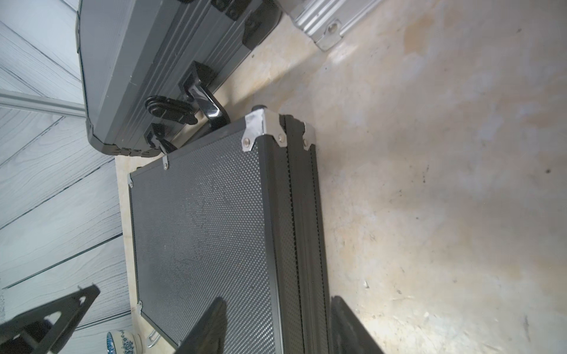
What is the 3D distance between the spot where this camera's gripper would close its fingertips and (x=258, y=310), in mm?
41

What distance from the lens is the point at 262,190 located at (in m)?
0.120

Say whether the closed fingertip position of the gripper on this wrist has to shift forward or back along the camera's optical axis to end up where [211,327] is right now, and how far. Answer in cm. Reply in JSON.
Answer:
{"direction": "back", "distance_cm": 2.3}

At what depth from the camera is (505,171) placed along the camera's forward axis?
0.324 feet

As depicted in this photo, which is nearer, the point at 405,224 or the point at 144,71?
the point at 405,224

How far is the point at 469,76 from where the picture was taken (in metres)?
0.105

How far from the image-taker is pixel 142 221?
0.856 feet

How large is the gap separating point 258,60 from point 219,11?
0.187 feet

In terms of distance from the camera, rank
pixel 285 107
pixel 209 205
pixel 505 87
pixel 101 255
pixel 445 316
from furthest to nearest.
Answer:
pixel 101 255
pixel 285 107
pixel 209 205
pixel 445 316
pixel 505 87

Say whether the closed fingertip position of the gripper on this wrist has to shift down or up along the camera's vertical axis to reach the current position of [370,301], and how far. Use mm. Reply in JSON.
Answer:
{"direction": "down", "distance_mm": 29}

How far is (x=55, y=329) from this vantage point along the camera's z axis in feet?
0.667

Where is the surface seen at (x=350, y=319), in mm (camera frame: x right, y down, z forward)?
(26, 48, 75)

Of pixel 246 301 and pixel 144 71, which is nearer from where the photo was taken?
pixel 246 301

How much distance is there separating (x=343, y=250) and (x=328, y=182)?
0.168 ft

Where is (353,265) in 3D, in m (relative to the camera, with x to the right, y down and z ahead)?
(0.056, 0.058, 0.151)

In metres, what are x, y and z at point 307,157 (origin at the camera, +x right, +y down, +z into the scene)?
(0.020, -0.018, 0.148)

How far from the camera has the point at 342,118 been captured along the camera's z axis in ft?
0.493

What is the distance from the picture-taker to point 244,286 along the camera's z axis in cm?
13.5

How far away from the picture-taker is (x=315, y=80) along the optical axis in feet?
0.532

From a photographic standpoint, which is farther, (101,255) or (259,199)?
(101,255)

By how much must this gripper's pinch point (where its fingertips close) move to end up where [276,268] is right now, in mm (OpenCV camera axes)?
(-3, -4, 22)

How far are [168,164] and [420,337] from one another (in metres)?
0.245

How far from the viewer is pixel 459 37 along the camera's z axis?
0.106 m

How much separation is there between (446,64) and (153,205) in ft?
0.948

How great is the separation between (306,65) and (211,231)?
0.151m

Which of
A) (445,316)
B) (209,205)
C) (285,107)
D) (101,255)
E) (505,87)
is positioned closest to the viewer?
(505,87)

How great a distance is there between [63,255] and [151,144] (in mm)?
545
